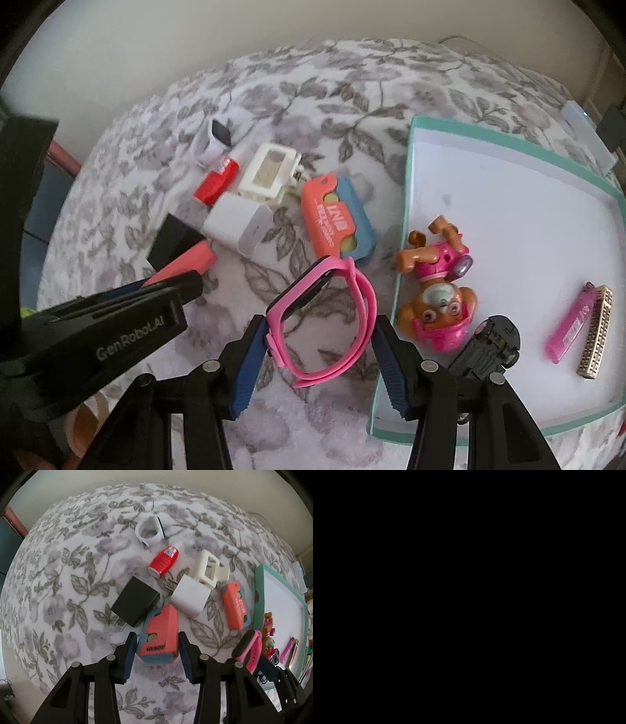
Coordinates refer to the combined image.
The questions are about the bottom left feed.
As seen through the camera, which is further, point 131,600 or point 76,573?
point 76,573

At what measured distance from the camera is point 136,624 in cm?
14.4

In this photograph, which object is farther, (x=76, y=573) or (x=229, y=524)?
(x=229, y=524)

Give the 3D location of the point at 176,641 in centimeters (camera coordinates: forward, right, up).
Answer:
(10.3, 1.8, -3.4)

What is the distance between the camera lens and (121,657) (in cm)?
8.3

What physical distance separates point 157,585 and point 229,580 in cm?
12.5

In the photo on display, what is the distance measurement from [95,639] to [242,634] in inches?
9.02

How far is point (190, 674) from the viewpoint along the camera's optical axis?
0.226 feet

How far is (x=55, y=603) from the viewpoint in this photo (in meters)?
0.17

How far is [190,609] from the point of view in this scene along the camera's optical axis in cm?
14.1

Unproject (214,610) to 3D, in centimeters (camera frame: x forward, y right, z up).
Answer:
(16.5, 8.8, -0.9)

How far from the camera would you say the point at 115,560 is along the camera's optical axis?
0.599ft

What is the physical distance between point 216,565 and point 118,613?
0.15 metres

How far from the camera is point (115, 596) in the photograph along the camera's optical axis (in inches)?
6.66

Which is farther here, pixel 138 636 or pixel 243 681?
pixel 138 636

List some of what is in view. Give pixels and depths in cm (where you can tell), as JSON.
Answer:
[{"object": "floral cloth", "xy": [58, 586], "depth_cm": 17.4}, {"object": "black charger", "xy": [135, 600], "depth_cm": 14.0}, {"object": "coral-and-blue case", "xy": [159, 636], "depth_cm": 10.6}, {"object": "cream clip", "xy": [209, 571], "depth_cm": 15.6}, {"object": "white band", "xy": [150, 532]}, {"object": "white charger", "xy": [190, 597], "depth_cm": 14.1}]

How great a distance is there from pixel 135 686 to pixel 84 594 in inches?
6.40

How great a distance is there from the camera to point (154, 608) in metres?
0.16
